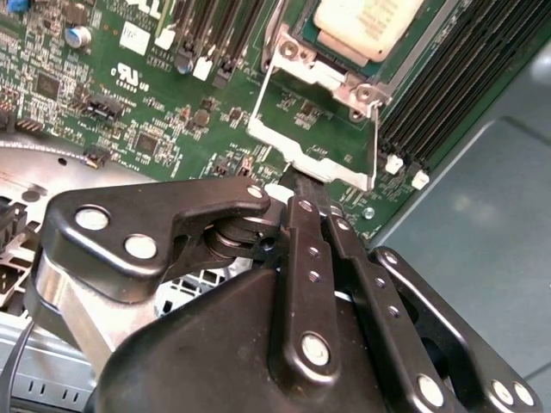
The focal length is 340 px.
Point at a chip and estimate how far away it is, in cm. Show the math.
Pixel: (46, 86)
Opposite edges: (36, 82), (58, 89)
Span in the image = √((58 - 36)² + (89 - 82)²) = 23 px
Real span ≈ 1.2 cm
Distance from the camera = focal length · real span / span in the image = 340 · 1.2 / 23 = 17.7 cm
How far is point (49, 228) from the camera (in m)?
0.066
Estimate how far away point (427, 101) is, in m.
0.186
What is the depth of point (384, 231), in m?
0.234
